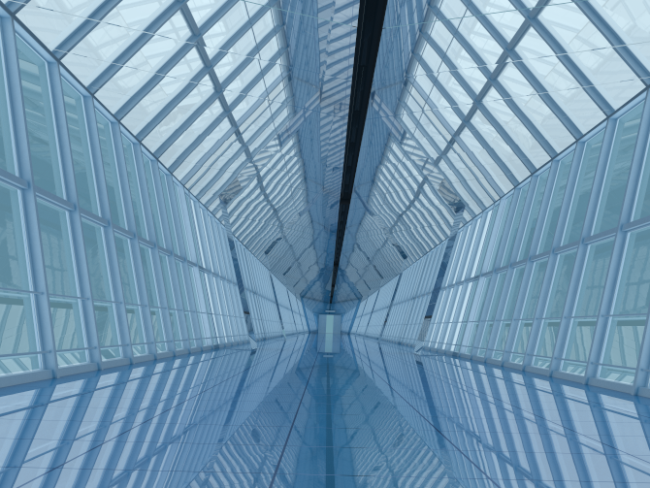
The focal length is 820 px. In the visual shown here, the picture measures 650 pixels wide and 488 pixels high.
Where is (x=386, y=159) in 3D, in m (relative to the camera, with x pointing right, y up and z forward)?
(1.15, 1.57, 15.54)

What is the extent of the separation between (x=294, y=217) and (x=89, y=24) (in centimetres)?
1596

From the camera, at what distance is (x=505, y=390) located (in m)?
10.6

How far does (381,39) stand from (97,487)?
228 inches

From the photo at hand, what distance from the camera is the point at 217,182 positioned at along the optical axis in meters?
22.4

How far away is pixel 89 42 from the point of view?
11274mm

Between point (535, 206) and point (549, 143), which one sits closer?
point (549, 143)

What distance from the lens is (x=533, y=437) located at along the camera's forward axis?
19.4ft

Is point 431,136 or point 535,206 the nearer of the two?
point 431,136

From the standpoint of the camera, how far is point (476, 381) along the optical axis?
1225 centimetres

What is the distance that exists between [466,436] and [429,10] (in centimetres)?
397

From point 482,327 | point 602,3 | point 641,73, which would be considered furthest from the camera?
point 482,327

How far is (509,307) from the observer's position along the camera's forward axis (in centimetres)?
3251

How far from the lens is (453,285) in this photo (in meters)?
25.0

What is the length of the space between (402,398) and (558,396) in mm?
2066

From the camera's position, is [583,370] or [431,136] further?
[583,370]

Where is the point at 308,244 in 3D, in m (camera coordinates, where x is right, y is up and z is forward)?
(-0.67, 0.05, 34.34)

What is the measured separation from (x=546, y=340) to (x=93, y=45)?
20817mm

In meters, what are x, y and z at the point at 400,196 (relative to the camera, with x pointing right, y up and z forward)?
(1.89, 1.20, 20.93)

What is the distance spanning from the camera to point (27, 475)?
13.2 ft

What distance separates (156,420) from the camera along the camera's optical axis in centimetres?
631

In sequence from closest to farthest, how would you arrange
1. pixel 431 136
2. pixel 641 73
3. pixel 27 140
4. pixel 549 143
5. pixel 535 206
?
pixel 27 140 → pixel 641 73 → pixel 431 136 → pixel 549 143 → pixel 535 206

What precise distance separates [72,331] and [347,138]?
14403 millimetres
